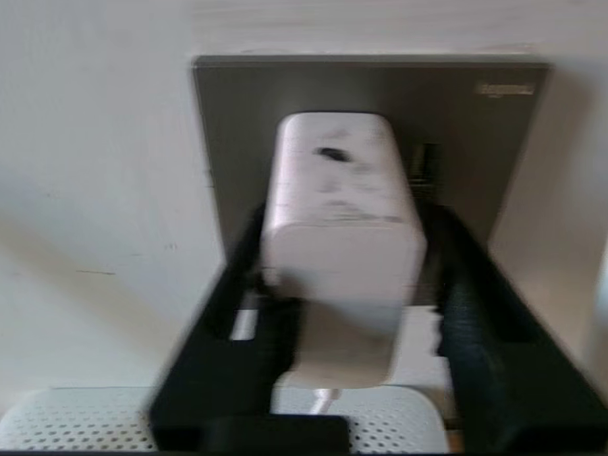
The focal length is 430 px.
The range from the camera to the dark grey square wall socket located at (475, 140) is 12 cm.
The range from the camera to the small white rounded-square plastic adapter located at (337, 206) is 9 cm.
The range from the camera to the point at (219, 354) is 8 cm.
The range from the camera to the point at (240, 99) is 11 cm.
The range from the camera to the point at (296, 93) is 11 cm.
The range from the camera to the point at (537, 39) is 11 cm.
